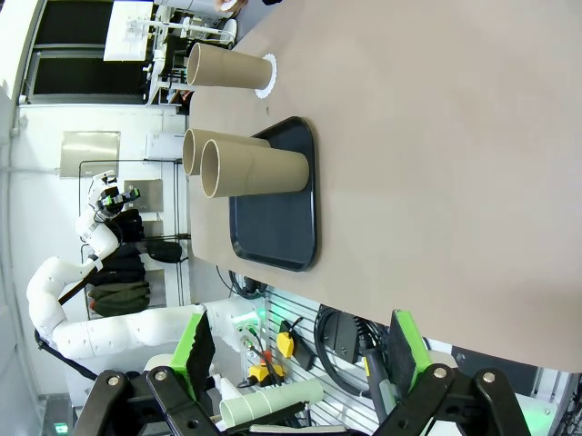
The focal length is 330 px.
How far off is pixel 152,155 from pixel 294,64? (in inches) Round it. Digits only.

146

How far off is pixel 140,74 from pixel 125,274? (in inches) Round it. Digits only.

104

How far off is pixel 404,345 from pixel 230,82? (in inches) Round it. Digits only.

23

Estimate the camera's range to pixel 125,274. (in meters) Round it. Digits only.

3.64

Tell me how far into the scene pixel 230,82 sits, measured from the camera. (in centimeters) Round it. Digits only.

58

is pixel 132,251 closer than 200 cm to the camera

Nope.

